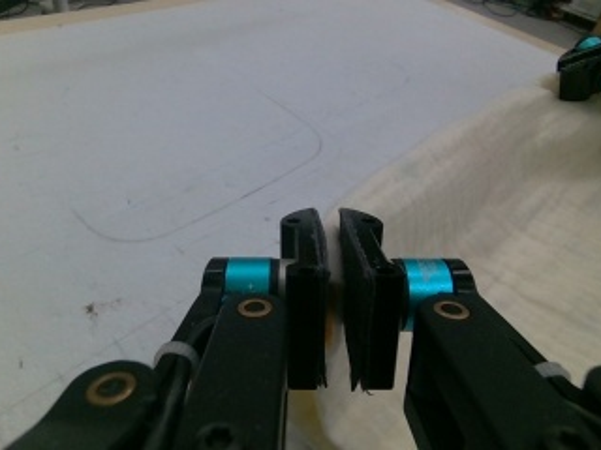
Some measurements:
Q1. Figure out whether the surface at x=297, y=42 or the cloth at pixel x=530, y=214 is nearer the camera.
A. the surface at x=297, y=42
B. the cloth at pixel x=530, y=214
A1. B

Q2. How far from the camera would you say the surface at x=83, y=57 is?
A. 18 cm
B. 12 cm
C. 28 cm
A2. C

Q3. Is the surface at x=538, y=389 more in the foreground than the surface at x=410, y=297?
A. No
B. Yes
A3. B

